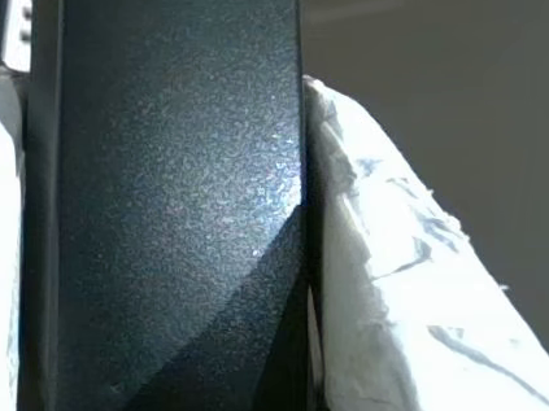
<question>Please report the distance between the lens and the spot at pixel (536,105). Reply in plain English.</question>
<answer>The range from the camera to the spot at pixel (536,105) is 100.7 centimeters.</answer>
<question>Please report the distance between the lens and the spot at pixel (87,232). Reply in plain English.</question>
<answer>The range from the camera to the spot at pixel (87,232) is 9.1 centimeters.</answer>
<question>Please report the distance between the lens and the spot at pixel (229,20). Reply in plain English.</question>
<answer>The range from the camera to the spot at pixel (229,20) is 10.2 centimeters.</answer>
